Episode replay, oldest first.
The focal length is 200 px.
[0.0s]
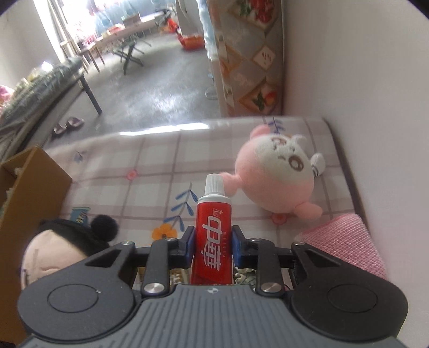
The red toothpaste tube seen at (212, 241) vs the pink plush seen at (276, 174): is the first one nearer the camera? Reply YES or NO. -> YES.
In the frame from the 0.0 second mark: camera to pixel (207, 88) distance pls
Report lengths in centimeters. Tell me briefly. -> 116.7 centimetres from the camera.
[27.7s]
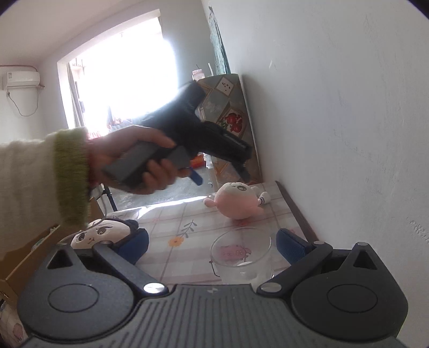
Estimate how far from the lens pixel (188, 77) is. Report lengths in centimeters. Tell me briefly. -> Close to 226.2 centimetres.
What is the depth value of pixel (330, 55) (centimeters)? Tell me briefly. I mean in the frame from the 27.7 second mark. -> About 13.5 centimetres from the camera.
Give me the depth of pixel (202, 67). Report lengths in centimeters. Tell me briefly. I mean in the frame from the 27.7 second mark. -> The camera is 218.1 centimetres from pixel (202, 67).
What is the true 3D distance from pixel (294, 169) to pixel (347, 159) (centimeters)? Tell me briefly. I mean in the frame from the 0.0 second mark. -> Straight line: 13.6 centimetres.
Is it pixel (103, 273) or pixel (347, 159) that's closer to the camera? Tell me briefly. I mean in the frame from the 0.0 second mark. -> Pixel (103, 273) is closest.
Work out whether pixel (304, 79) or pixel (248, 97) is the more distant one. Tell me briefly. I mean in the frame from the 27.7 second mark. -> Pixel (248, 97) is farther.
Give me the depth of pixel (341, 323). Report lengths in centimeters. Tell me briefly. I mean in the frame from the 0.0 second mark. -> About 3.9 centimetres from the camera.
